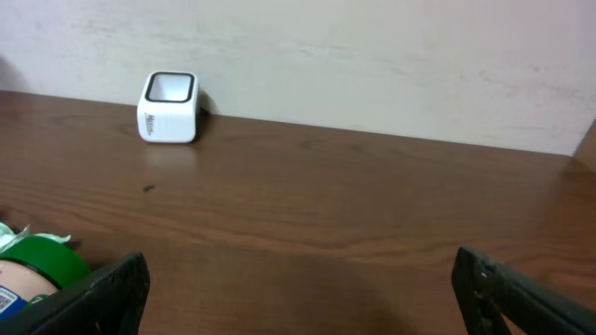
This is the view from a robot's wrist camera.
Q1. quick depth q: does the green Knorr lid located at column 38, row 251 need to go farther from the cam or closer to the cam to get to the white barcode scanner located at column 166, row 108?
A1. farther

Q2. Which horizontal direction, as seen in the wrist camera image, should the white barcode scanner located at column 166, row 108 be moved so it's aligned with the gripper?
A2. right

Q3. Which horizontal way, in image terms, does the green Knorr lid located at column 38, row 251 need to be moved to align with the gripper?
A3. right

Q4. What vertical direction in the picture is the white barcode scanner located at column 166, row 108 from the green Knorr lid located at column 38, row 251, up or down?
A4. up

